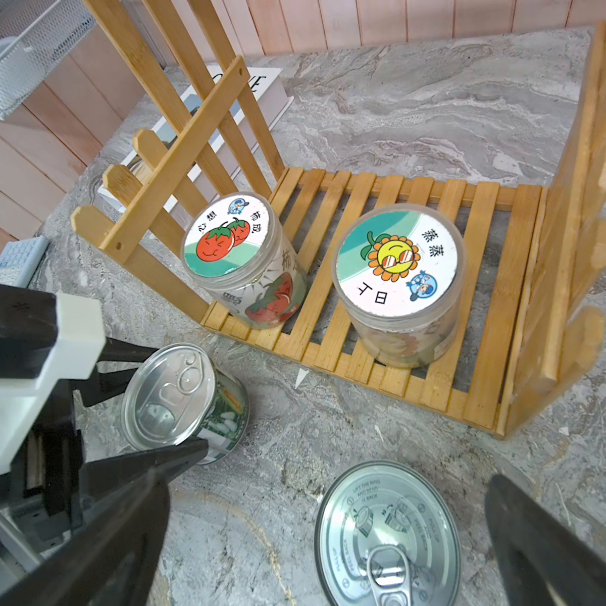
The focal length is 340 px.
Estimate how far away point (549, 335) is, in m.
0.132
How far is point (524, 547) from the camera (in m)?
0.077
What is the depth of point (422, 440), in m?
0.262
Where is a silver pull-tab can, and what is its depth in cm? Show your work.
Location: (186, 393)
Edge pixels: (127, 387), (248, 417)
Size in pixels = sqrt((248 - 127)^2 + (417 - 387)^2) = 125 px
True size: about 9.4 cm
Distance from the camera = focal length * true size / size in pixels = 340 * 9.4 / 125 = 25.6 cm
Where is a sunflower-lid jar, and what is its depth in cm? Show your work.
Location: (397, 268)
Edge pixels: (333, 277), (461, 293)
Size in pixels = sqrt((461 - 333)^2 + (293 - 277)^2) = 129 px
True size: about 7.9 cm
Distance from the camera = focal length * true size / size in pixels = 340 * 7.9 / 129 = 20.8 cm
